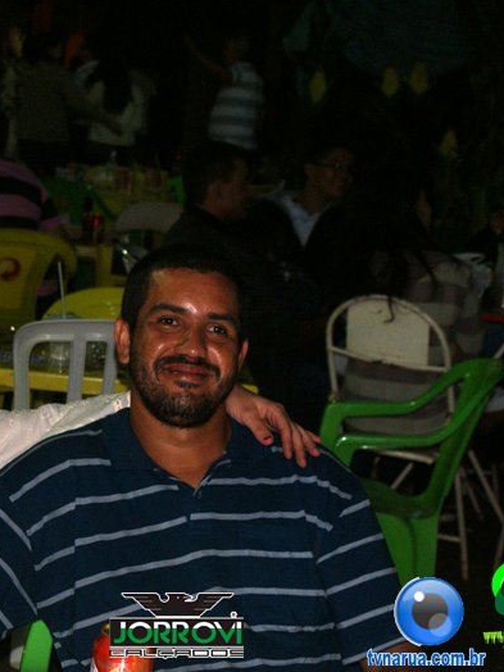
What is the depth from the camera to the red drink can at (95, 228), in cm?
715.0
